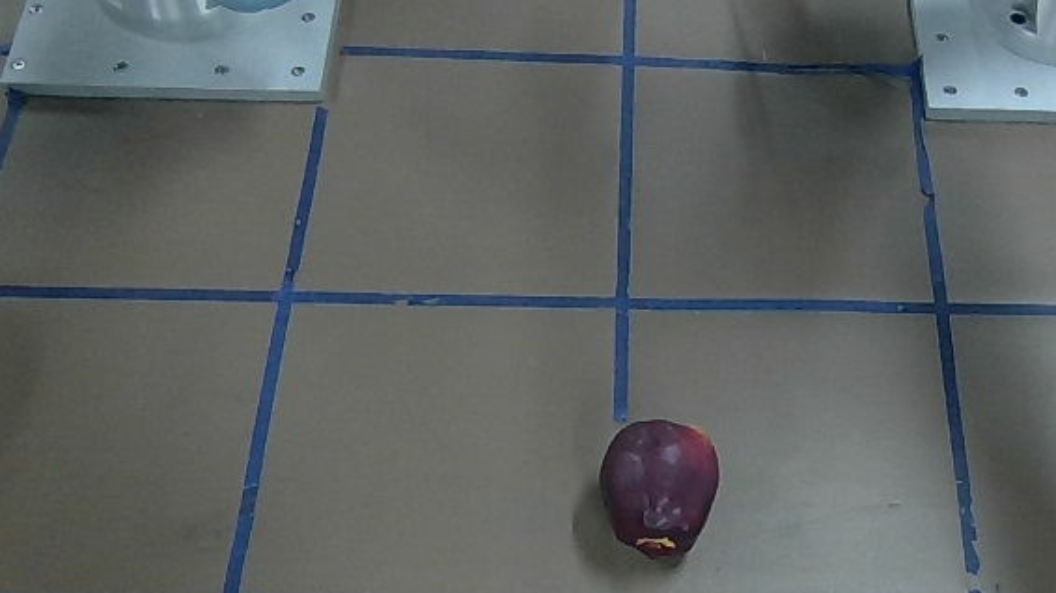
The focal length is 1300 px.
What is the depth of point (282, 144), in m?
1.033
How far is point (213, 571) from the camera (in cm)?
85.2
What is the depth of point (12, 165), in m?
1.009
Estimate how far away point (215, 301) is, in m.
0.952
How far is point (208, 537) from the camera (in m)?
0.863
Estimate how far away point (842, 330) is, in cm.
96.8
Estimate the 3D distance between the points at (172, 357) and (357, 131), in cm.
23.8
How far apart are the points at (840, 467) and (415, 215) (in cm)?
38.3
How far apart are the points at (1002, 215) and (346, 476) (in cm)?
54.1
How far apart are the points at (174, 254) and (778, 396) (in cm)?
46.5
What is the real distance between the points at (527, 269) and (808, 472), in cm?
26.9
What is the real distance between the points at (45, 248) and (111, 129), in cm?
11.9
